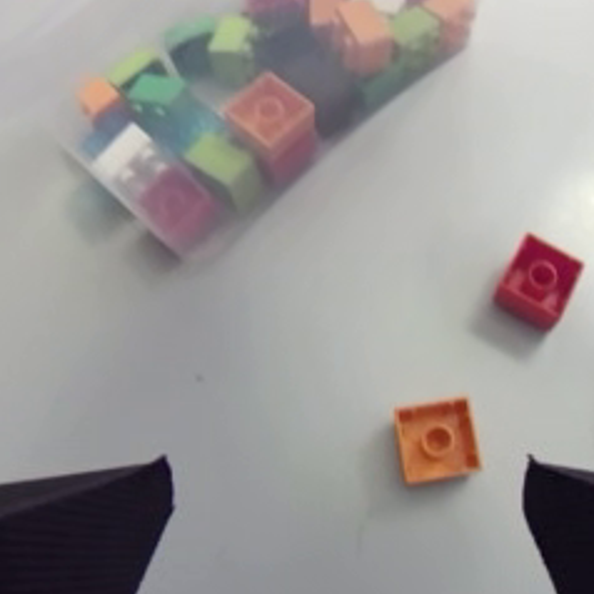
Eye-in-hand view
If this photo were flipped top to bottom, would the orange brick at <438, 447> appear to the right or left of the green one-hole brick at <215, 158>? right
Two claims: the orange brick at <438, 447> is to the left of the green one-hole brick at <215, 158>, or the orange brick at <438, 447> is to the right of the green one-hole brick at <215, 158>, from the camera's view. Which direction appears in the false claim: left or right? left
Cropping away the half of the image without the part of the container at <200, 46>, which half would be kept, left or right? left
